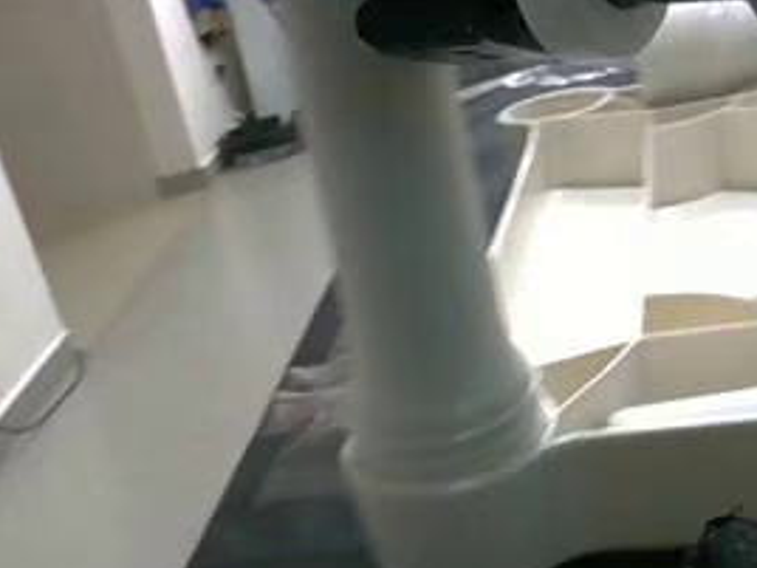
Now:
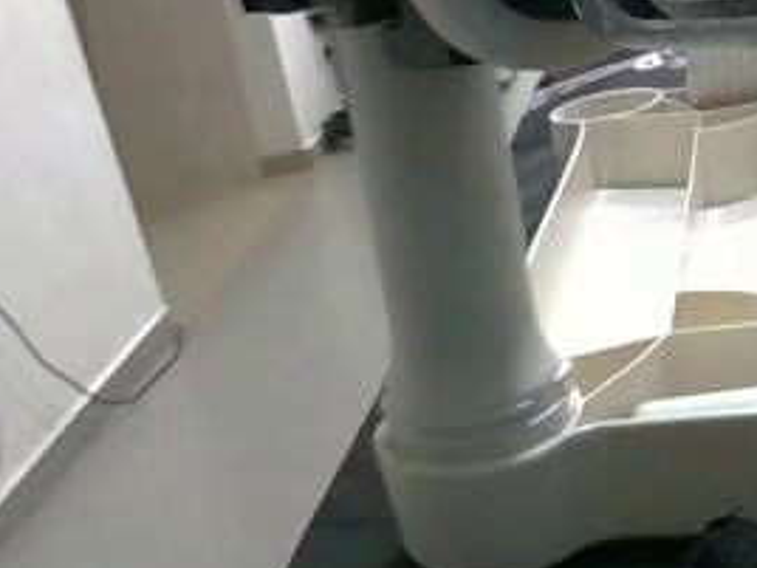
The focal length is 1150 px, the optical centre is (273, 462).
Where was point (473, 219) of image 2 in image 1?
moved
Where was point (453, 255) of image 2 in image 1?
moved
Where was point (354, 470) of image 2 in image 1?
[230, 505]
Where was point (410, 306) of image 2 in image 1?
moved
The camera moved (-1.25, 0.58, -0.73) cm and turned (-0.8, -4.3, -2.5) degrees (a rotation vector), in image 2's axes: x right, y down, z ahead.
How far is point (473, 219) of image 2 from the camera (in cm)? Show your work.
Same point in image 1: it moved, so can't triangulate
Depth ~ 26.6 cm
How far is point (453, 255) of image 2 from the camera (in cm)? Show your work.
Same point in image 1: it moved, so can't triangulate
Depth ~ 26.8 cm
